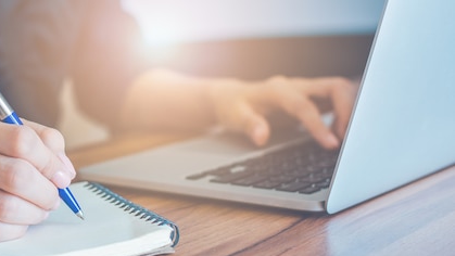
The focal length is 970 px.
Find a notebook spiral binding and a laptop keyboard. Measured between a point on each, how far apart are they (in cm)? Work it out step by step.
Notebook spiral binding: at (134, 208), depth ≈ 67.1 cm
Laptop keyboard: at (280, 169), depth ≈ 78.8 cm
Offset in the image plane ≈ 12.4 cm
Depth offset = 78.8 − 67.1 = 11.7 cm
Total distance = √(offset in the image plane² + depth offset²) = √(12.4² + 11.7²) = 17.0 cm
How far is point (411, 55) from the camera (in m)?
0.66
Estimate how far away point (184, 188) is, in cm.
75.6
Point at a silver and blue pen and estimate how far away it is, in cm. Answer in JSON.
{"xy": [0, 106], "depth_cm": 65.4}
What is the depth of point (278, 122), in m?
1.05
